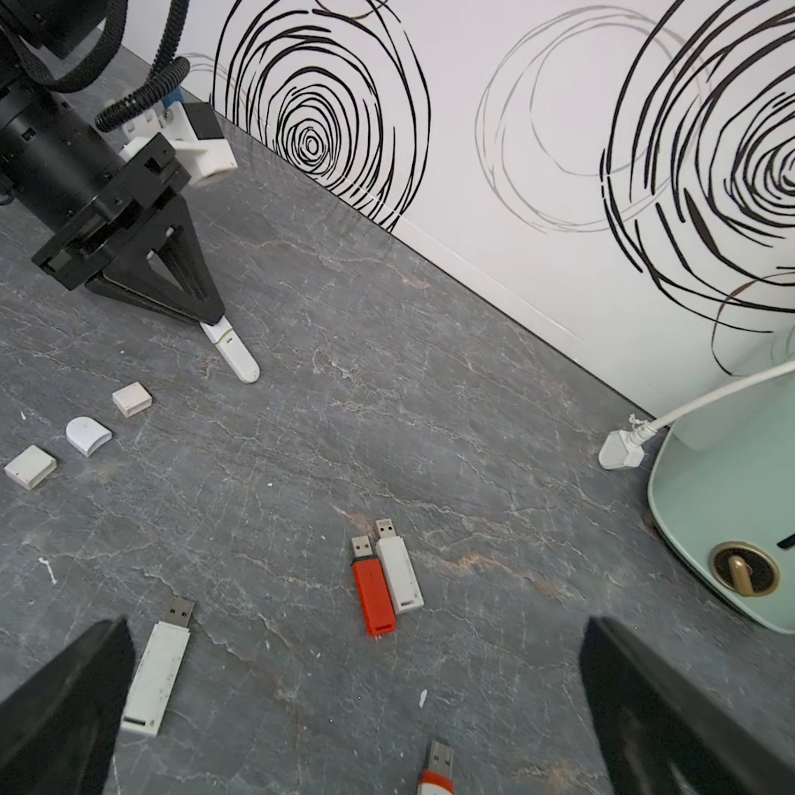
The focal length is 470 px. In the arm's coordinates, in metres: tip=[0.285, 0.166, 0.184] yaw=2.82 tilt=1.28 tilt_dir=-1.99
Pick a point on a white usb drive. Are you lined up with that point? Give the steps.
White usb drive: pixel (234, 354)
Going straight down, the gripper lands at: (238, 776)
Error right in the picture: about -0.049 m
Error up in the picture: about 0.223 m
Picture right, in the arm's axes = (cos(yaw), sin(yaw)) = (cos(2.82), sin(2.82)) = (-0.949, 0.316)
Picture up, in the arm's axes = (-sin(yaw), cos(yaw)) = (-0.316, -0.949)
Move = error right * picture right + error up * picture up = -0.049 * (-0.949, 0.316) + 0.223 * (-0.316, -0.949) = (-0.024, -0.227) m
Target = tip + move = (0.285, 0.166) + (-0.024, -0.227) = (0.261, -0.061) m
Length of the move = sqrt((-0.024)^2 + (-0.227)^2) = 0.228 m
Lined up (within 0.02 m)? 0.228 >= 0.02, so no
